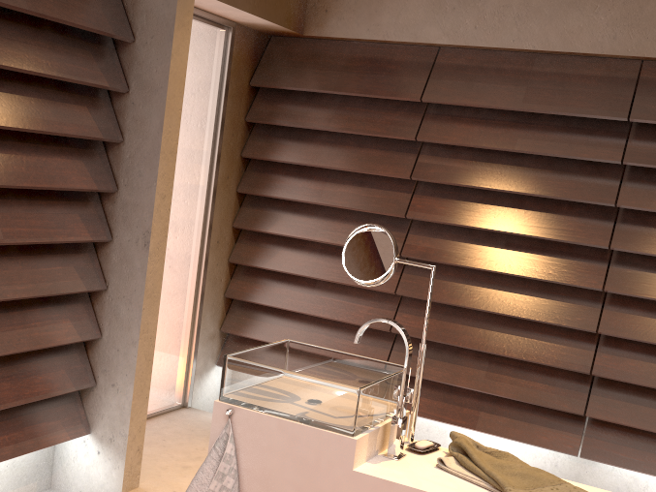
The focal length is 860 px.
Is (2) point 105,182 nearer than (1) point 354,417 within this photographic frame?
No

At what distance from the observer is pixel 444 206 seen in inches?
162

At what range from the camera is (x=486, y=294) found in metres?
4.02

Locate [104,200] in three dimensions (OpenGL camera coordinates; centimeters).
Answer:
(-86, 17, -336)

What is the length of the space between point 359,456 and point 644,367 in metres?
2.01

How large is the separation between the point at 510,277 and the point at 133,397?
1794 millimetres

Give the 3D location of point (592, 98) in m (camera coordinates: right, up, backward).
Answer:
(1.19, 0.66, -3.77)

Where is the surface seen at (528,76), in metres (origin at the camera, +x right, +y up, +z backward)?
(0.94, 0.79, -3.95)

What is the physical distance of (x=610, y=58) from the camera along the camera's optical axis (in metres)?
3.84

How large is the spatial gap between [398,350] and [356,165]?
945 mm

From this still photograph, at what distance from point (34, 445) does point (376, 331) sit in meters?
1.77

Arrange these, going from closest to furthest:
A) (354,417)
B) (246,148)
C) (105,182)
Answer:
(354,417) < (105,182) < (246,148)

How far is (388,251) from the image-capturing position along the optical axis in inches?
97.1

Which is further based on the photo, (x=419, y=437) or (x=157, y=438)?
(x=419, y=437)

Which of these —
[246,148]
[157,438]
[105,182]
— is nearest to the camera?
[105,182]

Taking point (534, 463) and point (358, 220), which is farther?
point (358, 220)

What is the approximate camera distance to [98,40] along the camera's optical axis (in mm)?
3237

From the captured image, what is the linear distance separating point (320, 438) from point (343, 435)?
2.5 inches

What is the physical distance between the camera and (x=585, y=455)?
12.4 feet

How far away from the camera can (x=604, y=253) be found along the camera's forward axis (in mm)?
3813

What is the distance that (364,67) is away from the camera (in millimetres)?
4328

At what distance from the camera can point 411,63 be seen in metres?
4.24

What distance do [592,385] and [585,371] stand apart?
10cm
